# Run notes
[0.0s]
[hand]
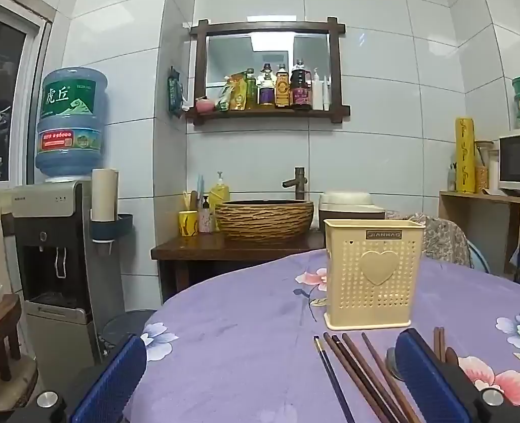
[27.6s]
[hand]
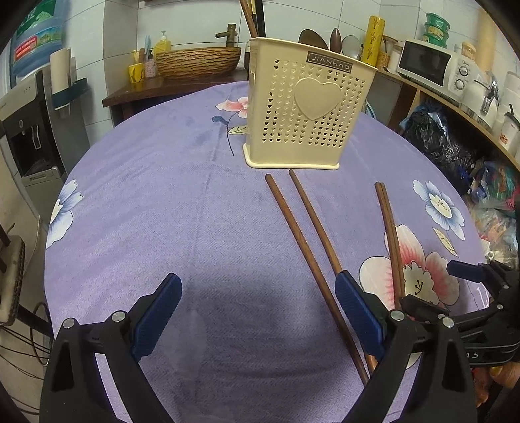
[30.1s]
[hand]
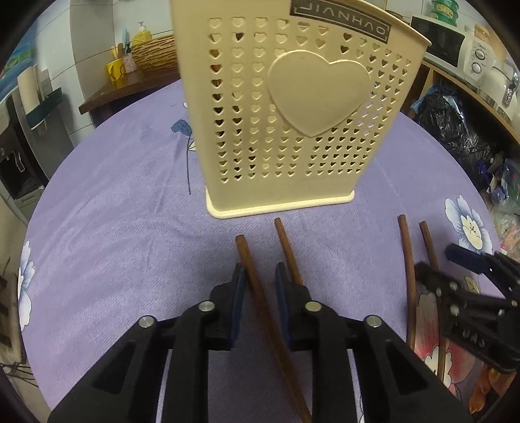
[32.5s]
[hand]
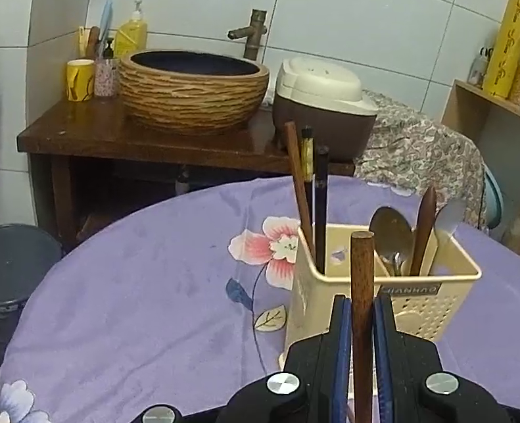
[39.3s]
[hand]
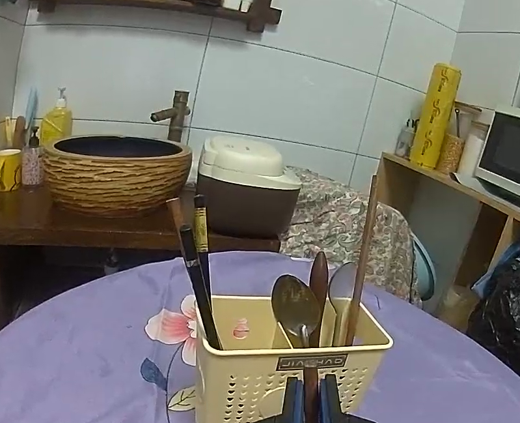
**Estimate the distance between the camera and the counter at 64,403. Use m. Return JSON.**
{"result_m": 0.339}

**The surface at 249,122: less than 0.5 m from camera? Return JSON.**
{"result": false}

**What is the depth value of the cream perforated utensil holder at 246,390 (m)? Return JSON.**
{"result_m": 0.255}

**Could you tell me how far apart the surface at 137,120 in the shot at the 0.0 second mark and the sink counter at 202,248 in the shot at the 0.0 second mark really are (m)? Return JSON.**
{"result_m": 0.548}

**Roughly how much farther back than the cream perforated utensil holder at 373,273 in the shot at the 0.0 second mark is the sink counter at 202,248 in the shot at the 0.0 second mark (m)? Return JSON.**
{"result_m": 0.646}

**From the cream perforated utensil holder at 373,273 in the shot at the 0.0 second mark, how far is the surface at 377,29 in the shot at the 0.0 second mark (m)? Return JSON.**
{"result_m": 1.519}

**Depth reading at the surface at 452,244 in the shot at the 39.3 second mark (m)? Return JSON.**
{"result_m": 1.261}

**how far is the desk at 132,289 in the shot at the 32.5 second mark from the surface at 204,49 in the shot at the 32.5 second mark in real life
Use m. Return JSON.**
{"result_m": 0.936}

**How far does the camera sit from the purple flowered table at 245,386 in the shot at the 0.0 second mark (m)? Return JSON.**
{"result_m": 0.292}

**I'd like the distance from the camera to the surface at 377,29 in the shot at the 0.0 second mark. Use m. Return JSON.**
{"result_m": 1.380}

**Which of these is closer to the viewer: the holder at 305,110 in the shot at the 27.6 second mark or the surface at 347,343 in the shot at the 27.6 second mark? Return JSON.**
{"result": "surface at 347,343 in the shot at the 27.6 second mark"}

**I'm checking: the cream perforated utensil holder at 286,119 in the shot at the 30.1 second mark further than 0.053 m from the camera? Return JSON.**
{"result": true}

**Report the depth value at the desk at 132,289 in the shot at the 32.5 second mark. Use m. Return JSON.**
{"result_m": 0.442}

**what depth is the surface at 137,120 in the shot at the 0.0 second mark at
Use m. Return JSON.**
{"result_m": 1.085}

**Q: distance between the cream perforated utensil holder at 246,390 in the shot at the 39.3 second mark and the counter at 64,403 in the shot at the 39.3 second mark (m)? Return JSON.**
{"result_m": 0.222}

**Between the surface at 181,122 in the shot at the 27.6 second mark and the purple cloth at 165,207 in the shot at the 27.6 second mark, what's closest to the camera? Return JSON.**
{"result": "purple cloth at 165,207 in the shot at the 27.6 second mark"}

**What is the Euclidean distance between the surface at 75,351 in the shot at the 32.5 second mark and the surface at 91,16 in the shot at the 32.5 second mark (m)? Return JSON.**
{"result_m": 1.088}

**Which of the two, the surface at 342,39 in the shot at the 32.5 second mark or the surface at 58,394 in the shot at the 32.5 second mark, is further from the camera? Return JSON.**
{"result": "surface at 342,39 in the shot at the 32.5 second mark"}

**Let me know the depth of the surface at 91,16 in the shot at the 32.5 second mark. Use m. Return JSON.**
{"result_m": 1.081}

